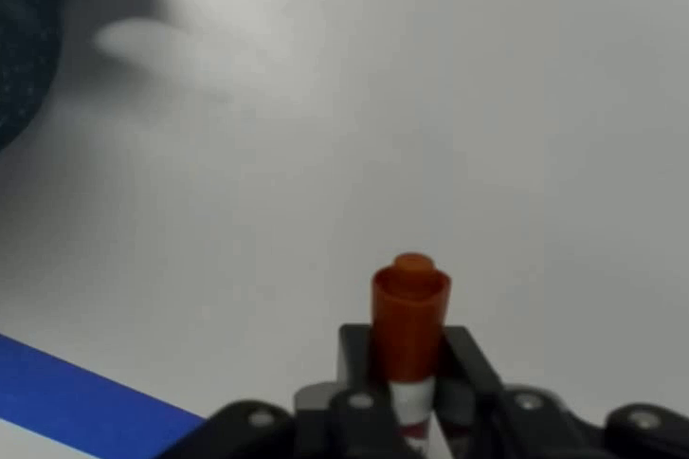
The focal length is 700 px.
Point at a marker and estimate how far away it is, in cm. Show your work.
Position in the image: (411, 286)
Edge pixels: (372, 344), (438, 353)
Size in the image = sqrt((438 - 372)^2 + (353 - 344)^2) = 67 px
True size: about 1.5 cm
Depth = focal length * true size / size in the image = 700 * 1.5 / 67 = 15.7 cm
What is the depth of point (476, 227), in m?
0.228
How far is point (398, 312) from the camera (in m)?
0.149
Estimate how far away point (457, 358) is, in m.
0.148
